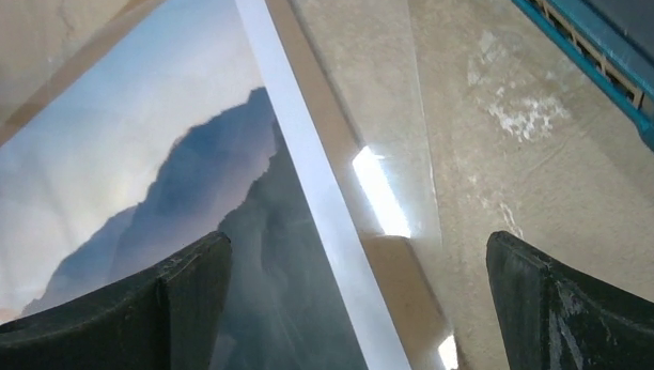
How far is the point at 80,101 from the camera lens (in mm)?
301

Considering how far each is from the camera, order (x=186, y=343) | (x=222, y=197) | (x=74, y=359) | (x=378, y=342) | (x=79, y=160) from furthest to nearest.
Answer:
(x=79, y=160), (x=222, y=197), (x=378, y=342), (x=186, y=343), (x=74, y=359)

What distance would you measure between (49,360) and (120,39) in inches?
10.50

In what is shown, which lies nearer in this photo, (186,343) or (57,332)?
(57,332)

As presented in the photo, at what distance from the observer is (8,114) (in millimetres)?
345

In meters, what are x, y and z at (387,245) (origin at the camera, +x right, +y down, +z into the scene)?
(0.024, 0.024, 0.179)

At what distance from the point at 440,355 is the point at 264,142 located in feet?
0.393

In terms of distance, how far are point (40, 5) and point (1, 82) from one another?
6.3 centimetres

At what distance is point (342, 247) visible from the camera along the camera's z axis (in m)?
0.187

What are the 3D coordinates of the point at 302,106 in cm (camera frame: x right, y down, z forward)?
(-1.0, -3.5, 21.1)

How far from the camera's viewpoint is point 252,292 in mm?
206

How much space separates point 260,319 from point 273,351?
15 millimetres

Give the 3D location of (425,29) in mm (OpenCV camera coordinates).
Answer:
(41, -64, 189)

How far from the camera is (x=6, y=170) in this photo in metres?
0.331

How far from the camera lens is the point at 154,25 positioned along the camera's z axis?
0.277 meters

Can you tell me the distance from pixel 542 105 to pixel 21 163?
0.323m

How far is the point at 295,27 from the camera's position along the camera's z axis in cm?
22.3

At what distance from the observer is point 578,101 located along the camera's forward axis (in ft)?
0.505

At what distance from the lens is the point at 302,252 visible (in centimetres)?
19.6

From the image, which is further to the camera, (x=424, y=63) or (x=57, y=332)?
(x=424, y=63)

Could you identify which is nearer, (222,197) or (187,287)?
(187,287)

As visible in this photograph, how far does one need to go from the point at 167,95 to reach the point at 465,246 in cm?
18.0

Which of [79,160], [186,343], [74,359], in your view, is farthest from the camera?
[79,160]
